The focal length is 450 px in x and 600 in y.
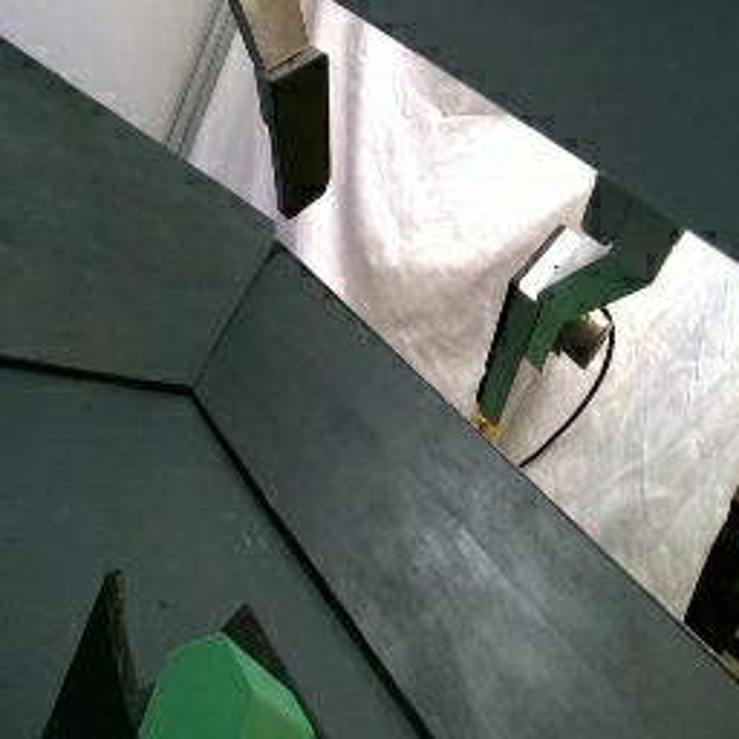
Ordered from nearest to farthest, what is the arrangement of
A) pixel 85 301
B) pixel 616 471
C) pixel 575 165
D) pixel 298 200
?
pixel 298 200 < pixel 85 301 < pixel 616 471 < pixel 575 165

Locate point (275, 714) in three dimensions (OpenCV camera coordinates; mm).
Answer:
(-33, 99, 174)

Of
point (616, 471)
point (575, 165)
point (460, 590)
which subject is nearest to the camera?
point (460, 590)

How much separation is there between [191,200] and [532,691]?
0.50 meters

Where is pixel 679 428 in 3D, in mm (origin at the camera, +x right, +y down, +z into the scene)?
(287, 38, 403)

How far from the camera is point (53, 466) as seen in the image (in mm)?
314

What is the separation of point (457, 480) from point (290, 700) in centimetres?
26.3

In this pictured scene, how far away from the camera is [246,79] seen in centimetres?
87.7

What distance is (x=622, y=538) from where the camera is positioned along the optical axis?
1.362 feet

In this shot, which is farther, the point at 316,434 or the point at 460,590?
the point at 316,434

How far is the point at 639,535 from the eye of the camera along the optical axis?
0.41 meters

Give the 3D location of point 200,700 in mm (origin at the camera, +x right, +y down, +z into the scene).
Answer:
(-55, 85, 155)

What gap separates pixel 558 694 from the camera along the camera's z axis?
344 millimetres

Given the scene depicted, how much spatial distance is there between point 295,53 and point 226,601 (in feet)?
0.92

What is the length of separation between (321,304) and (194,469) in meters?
0.23

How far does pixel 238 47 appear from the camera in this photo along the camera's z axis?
883 millimetres

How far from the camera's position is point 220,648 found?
0.16 m

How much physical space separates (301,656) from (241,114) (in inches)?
31.18

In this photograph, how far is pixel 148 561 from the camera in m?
0.30

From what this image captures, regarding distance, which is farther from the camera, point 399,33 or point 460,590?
point 460,590

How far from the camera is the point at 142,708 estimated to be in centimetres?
16.8

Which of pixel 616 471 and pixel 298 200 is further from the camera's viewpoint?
pixel 616 471

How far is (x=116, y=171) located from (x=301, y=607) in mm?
362
